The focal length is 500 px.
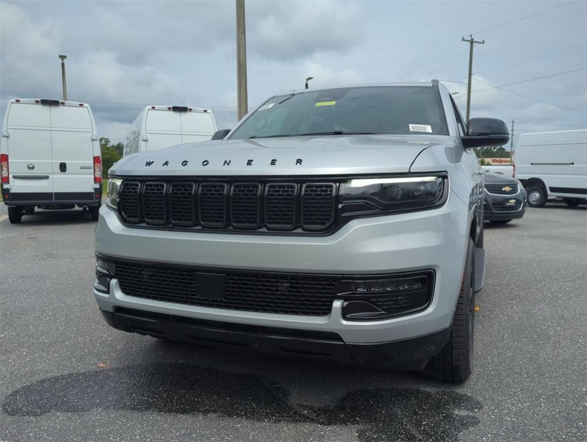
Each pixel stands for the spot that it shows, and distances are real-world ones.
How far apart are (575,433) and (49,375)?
2866 mm

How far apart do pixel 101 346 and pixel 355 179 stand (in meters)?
2.30

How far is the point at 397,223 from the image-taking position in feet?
7.14

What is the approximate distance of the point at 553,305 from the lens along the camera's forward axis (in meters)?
4.51

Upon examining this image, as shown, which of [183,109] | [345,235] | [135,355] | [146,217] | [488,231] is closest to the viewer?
[345,235]

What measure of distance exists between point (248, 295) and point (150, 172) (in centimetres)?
83

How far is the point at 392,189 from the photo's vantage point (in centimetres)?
222

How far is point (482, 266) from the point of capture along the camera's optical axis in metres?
3.62

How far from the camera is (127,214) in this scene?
2672mm

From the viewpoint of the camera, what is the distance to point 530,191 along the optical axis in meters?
16.2

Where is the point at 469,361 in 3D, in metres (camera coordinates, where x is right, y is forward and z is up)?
(0.99, 2.83, -0.79)

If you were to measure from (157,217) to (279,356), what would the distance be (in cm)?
93

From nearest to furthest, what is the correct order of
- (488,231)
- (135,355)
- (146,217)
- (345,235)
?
(345,235)
(146,217)
(135,355)
(488,231)

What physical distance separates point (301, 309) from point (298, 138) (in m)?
1.17

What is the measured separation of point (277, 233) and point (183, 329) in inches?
27.8

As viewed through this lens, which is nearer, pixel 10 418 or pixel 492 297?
pixel 10 418

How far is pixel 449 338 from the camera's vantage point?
2.56 meters

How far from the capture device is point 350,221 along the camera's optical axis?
2.20 metres

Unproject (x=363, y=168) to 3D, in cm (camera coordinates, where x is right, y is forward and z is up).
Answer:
(31, 221, 23)

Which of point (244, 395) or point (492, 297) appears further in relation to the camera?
point (492, 297)

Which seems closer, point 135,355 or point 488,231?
point 135,355

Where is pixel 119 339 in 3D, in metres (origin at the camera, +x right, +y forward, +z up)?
(-1.24, 3.62, -0.85)

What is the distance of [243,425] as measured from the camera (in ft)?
8.05
